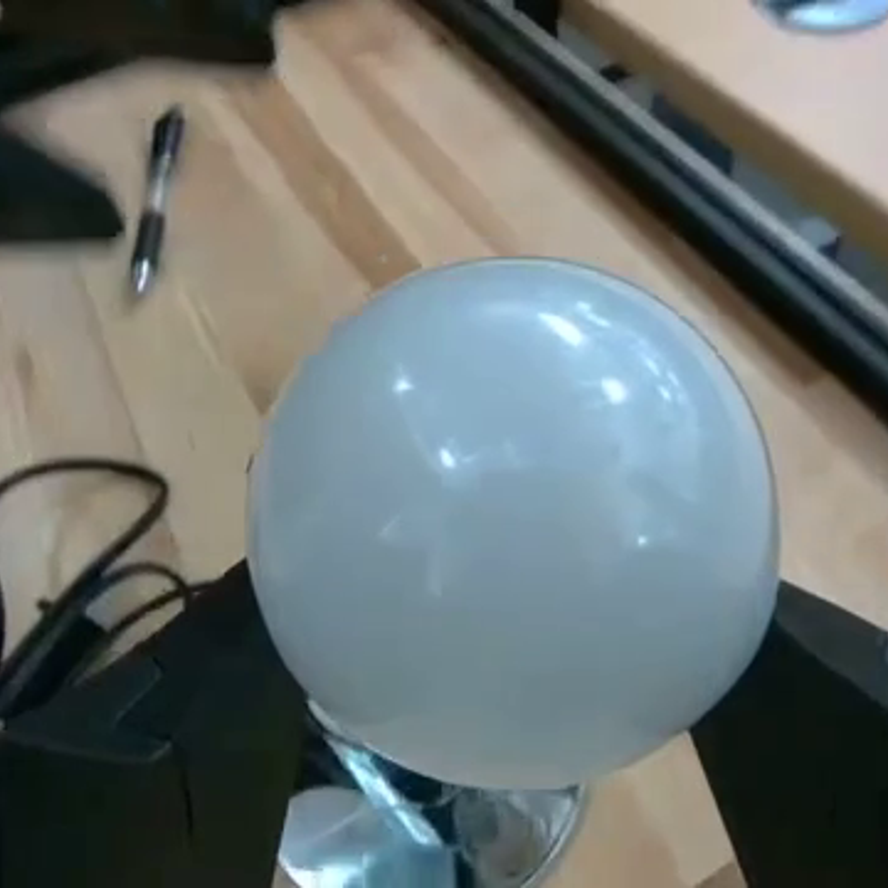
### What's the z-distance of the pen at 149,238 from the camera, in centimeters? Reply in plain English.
Looking through the camera, the pen at 149,238 is about 37.3 cm away.

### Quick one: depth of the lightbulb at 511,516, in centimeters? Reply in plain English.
From where the picture was taken, the lightbulb at 511,516 is about 7.0 cm away.

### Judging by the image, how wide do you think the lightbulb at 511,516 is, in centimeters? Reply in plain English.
The lightbulb at 511,516 is approximately 5.1 cm in width.

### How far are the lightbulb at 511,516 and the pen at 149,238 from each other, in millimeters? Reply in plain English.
The lightbulb at 511,516 and the pen at 149,238 sit about 349 mm from each other.

